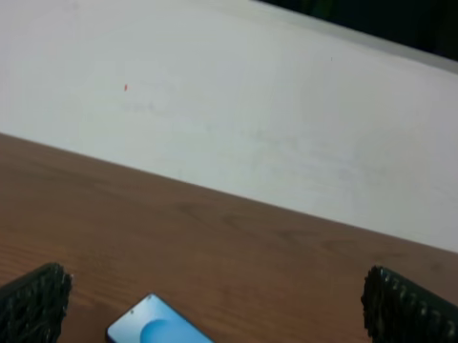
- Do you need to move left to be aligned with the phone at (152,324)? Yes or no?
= Yes.
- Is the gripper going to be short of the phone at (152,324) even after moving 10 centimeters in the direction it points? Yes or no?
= Yes.
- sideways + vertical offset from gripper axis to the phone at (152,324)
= 7.5 centimeters to the left; 23.3 centimeters down.
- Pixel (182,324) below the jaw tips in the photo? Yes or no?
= Yes.
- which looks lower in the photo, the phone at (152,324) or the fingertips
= The phone at (152,324).
